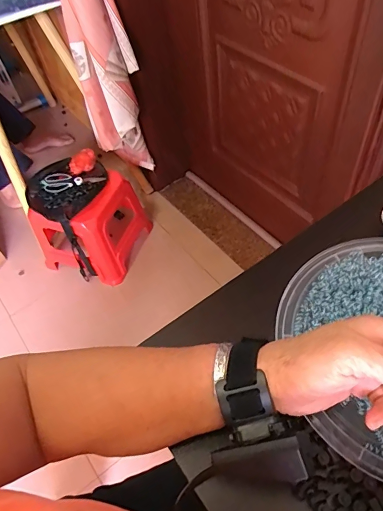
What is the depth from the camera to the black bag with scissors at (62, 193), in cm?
120.5
